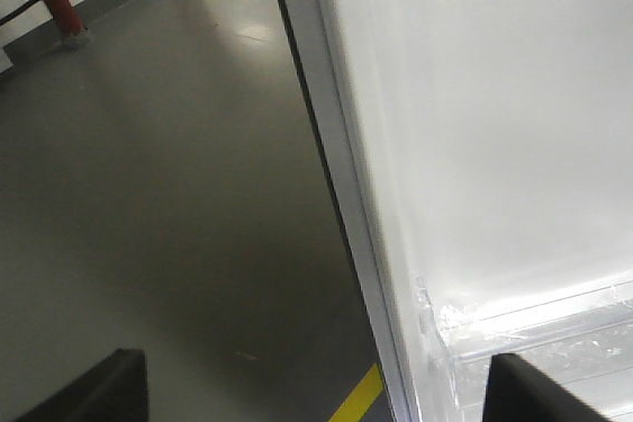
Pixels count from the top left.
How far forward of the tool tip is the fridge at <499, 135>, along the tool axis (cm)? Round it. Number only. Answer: 33
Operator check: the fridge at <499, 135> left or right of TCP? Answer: right
